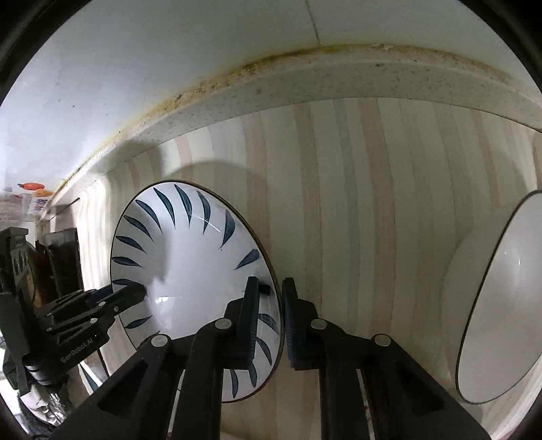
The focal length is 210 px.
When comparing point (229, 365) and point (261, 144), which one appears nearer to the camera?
point (229, 365)

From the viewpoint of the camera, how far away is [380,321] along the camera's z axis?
11.4 centimetres

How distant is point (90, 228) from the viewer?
24.0 centimetres

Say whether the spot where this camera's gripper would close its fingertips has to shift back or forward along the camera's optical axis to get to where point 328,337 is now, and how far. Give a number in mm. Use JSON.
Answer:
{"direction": "back", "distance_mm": 60}

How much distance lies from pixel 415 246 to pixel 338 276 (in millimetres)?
54

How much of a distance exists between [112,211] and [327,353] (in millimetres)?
271

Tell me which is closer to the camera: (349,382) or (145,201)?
(349,382)

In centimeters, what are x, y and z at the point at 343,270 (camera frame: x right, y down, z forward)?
(4.6, 2.6, 12.3)

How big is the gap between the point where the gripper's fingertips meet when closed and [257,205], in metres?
0.055

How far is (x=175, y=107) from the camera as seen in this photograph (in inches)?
4.80

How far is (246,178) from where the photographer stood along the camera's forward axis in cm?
14.3

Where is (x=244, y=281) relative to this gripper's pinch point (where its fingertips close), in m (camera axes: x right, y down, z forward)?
(-0.018, -0.001, 0.012)

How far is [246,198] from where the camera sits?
0.144 m

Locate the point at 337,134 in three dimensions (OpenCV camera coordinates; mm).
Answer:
(44, -62, 121)

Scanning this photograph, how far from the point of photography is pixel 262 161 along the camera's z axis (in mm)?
139

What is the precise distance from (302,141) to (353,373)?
5.14 inches

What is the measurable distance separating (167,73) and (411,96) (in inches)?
6.45

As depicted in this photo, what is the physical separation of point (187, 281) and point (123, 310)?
78 mm

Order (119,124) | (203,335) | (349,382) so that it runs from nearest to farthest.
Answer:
(349,382) < (203,335) < (119,124)

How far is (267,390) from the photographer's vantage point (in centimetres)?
14.2

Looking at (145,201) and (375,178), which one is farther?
(145,201)

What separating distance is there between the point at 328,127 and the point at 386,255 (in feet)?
0.296

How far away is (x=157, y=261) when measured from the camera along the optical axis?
17.2 cm

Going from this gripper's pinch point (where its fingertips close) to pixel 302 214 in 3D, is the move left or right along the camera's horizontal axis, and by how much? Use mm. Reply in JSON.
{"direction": "right", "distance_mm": 20}

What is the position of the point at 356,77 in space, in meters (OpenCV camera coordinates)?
(0.053, -0.093, 0.094)

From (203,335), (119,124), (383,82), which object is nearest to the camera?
(203,335)

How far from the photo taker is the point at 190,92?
0.114 meters
